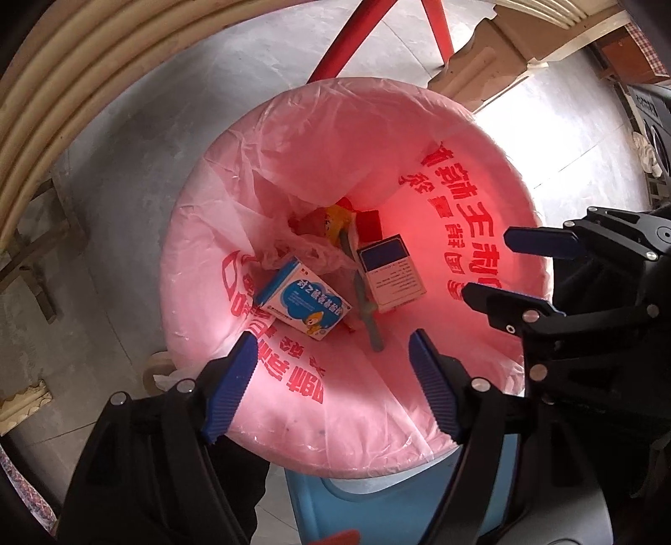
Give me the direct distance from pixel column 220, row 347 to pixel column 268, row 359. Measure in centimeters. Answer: 7.1 centimeters
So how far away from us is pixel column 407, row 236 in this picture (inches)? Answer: 12.1 inches
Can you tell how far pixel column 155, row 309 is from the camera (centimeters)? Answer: 36.1 centimeters
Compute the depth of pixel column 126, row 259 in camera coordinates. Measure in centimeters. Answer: 34.7 centimeters
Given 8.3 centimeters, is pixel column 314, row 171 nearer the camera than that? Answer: No
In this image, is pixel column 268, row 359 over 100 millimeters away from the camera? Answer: Yes
